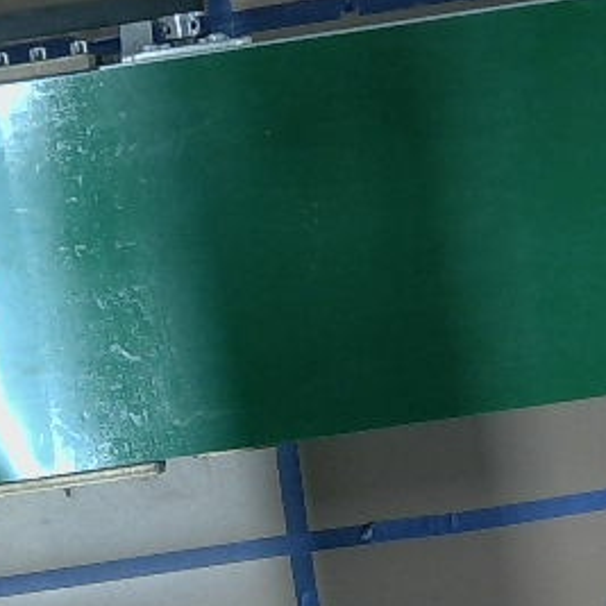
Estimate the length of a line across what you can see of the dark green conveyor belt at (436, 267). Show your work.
Physical size: about 14.6 cm
Edges: (400, 25), (458, 414)
Size in pixels = sqrt((458 - 400)^2 + (414 - 25)^2) = 393 px
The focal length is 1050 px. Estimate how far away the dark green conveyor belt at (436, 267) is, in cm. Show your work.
Distance = focal length * physical size / size in pixels = 1050 * 14.6 / 393 = 39.0 cm
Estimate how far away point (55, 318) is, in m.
0.391
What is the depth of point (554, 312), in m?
0.391
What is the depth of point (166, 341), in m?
0.393
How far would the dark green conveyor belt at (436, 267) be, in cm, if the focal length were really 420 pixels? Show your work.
Distance = focal length * physical size / size in pixels = 420 * 14.6 / 393 = 15.6 cm
